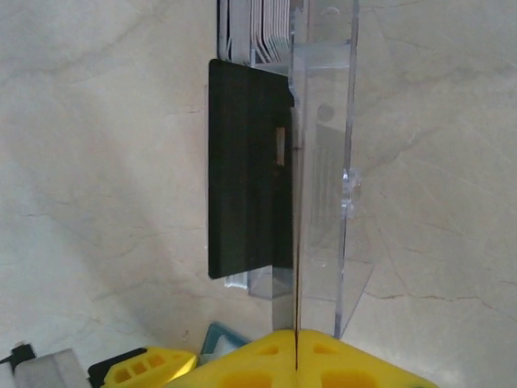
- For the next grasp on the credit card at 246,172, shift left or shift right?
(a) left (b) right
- a
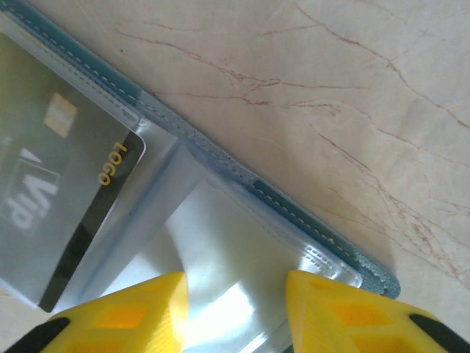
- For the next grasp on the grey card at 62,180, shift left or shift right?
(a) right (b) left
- b
